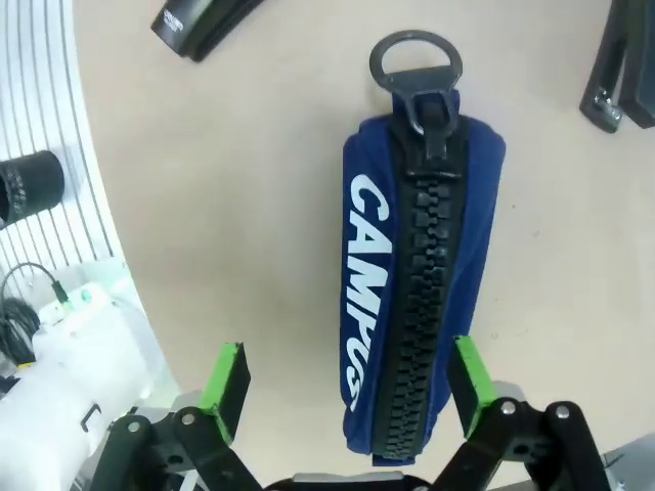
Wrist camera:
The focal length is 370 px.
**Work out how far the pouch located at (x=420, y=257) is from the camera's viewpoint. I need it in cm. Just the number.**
13.9

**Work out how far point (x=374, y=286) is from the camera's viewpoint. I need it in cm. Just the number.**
16.9

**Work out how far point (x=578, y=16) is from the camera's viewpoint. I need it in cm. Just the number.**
16.9

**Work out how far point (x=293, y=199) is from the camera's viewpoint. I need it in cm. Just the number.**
22.7

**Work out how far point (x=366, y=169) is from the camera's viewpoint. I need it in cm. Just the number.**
16.0

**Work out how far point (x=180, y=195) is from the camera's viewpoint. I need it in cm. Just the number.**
23.1

